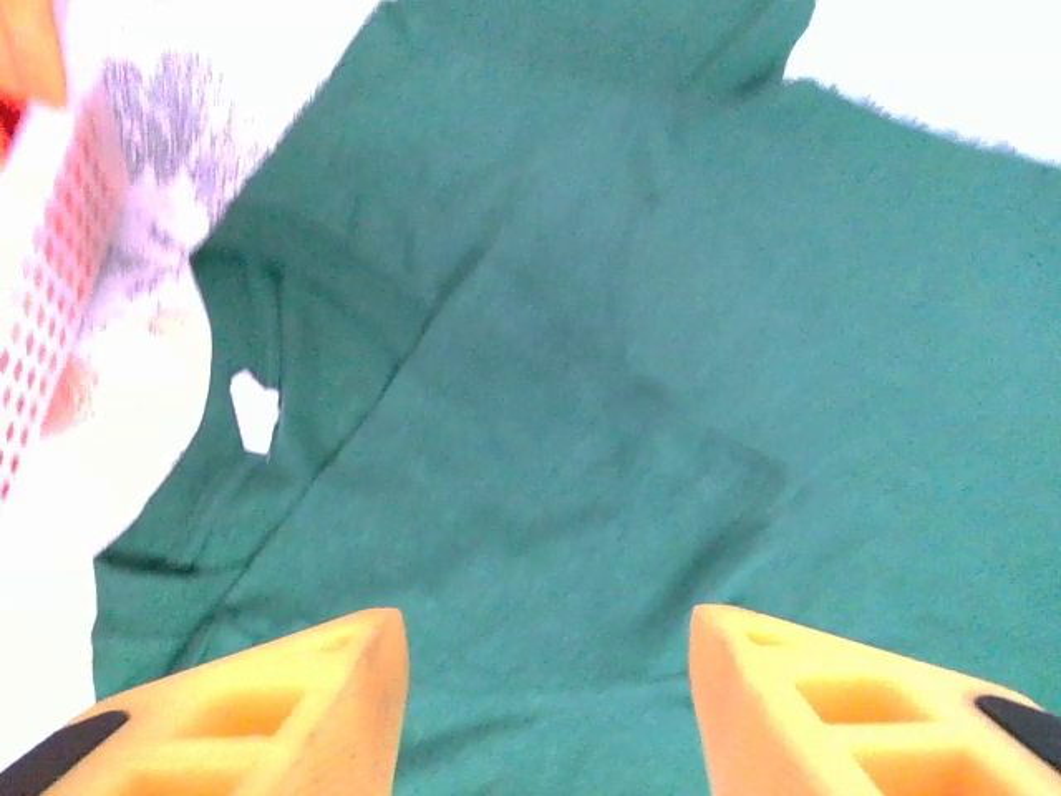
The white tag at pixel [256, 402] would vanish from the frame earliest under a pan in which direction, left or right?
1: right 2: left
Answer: 1
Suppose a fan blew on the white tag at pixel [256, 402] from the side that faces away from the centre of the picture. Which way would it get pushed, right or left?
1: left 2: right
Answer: 2
